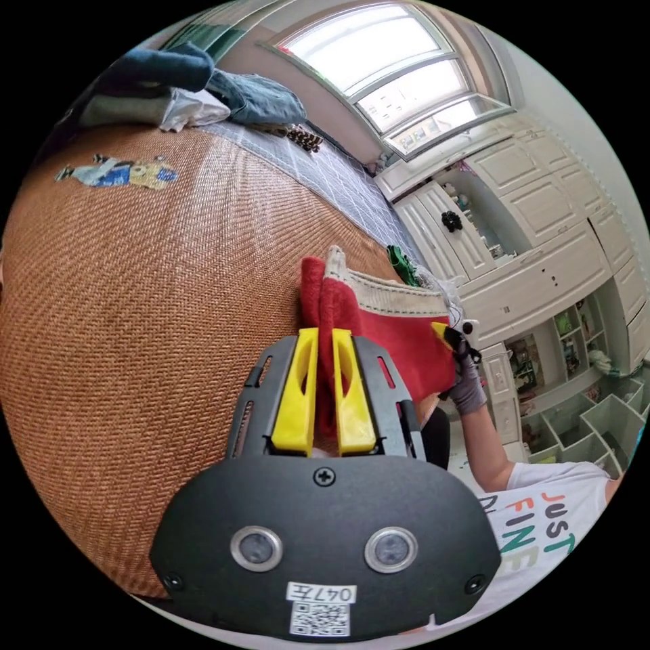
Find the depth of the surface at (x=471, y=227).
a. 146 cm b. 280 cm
a
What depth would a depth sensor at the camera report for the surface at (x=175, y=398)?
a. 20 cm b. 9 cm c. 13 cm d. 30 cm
c
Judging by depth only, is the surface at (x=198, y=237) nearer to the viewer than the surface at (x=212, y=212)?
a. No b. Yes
b
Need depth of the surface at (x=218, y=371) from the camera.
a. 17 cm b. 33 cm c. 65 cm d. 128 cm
a
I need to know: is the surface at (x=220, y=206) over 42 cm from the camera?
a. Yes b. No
b
